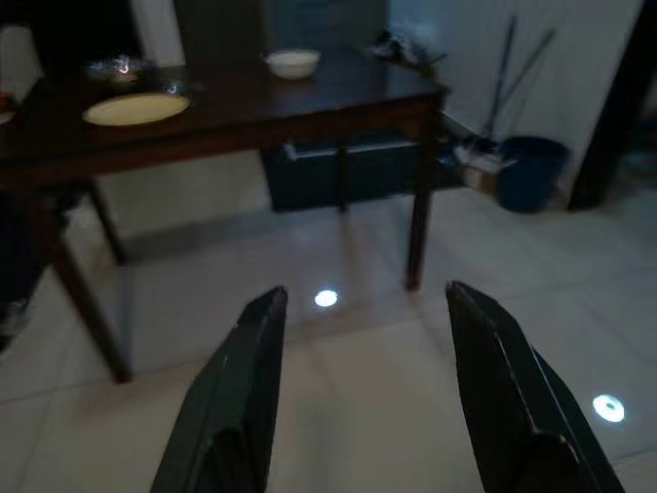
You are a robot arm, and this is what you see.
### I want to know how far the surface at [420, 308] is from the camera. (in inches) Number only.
49.9

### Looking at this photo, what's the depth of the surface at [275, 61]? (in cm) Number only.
114.4

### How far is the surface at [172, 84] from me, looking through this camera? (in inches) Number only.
41.3

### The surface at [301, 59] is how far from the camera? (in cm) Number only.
117.4

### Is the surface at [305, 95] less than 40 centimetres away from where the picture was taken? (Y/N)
N.

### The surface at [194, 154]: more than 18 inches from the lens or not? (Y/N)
Y.

